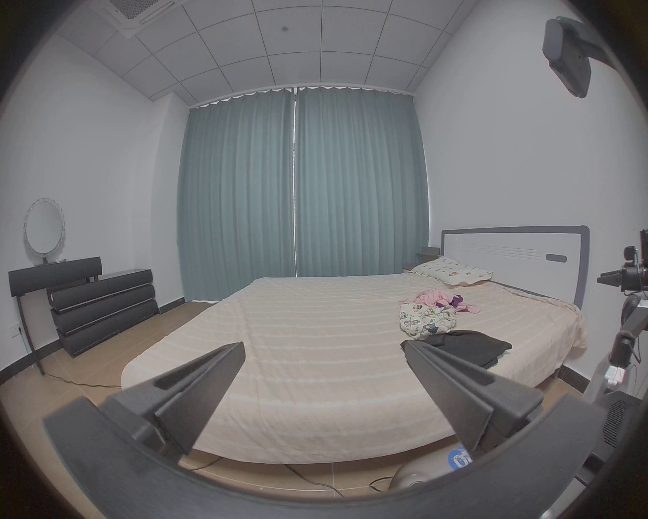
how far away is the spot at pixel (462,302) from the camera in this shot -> Approx. 0.739 meters.
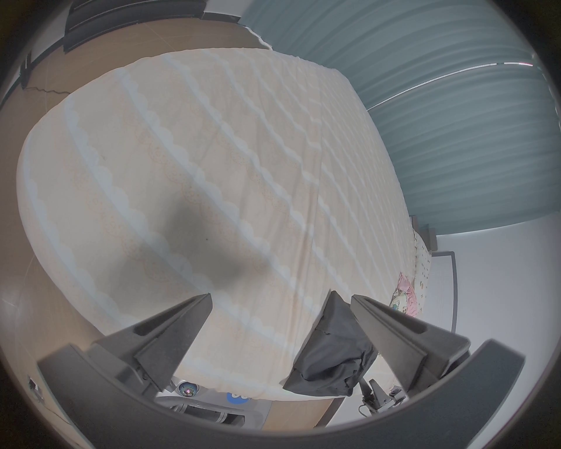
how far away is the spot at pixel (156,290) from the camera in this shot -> Approx. 0.105 meters.
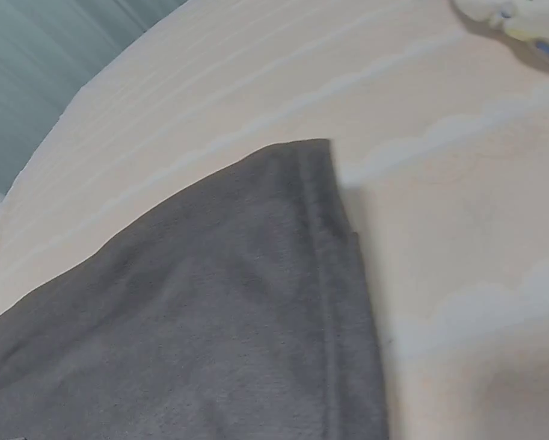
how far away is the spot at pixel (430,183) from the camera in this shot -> Approx. 0.121 meters.
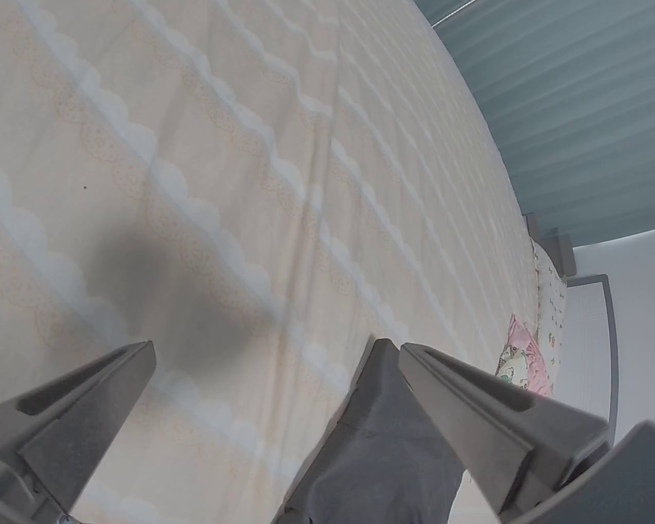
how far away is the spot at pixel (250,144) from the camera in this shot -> Approx. 0.163 meters.
